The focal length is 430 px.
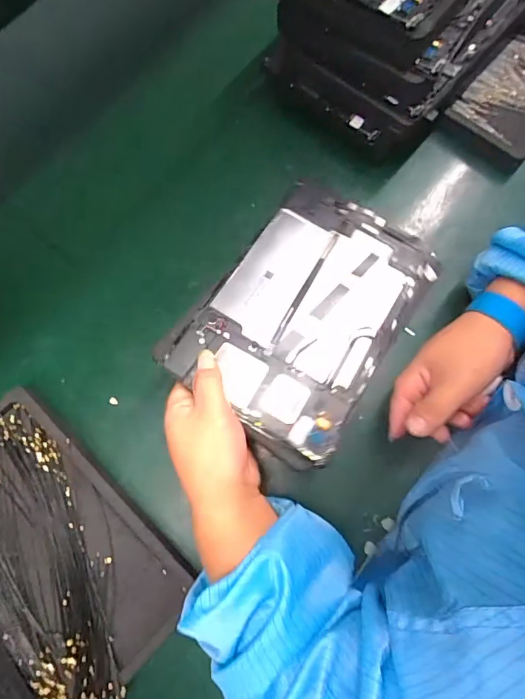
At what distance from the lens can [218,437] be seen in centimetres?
29.8

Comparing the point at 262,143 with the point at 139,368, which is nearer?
the point at 139,368

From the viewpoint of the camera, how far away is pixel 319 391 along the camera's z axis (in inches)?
13.40

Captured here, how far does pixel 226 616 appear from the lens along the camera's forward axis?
0.806 feet

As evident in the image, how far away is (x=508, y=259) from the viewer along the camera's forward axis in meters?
0.328

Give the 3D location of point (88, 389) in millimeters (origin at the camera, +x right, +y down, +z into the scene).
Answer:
(-166, 38, 408)

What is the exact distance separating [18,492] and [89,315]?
0.172m

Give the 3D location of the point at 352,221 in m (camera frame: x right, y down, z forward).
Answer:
(0.087, -0.124, 0.412)

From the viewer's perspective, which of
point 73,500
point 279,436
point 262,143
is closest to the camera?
point 279,436

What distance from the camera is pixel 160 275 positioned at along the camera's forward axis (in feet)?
1.413

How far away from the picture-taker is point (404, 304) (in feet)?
1.265

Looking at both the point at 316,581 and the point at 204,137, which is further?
the point at 204,137

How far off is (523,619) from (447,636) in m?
0.036

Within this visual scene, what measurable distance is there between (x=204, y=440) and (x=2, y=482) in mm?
211

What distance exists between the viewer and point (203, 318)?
351 mm

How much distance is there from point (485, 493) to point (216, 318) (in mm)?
224

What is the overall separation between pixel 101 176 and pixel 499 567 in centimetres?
46.0

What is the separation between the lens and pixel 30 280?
0.423 m

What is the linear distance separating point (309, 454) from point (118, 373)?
206mm

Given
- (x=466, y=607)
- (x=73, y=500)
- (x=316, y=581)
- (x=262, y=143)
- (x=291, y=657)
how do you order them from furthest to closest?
1. (x=262, y=143)
2. (x=73, y=500)
3. (x=316, y=581)
4. (x=291, y=657)
5. (x=466, y=607)

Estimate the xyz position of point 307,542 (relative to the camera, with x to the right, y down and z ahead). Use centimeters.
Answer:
(3.0, 12.9, 28.4)

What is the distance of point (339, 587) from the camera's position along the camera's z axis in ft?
0.897

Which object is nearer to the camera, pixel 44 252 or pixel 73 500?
pixel 73 500
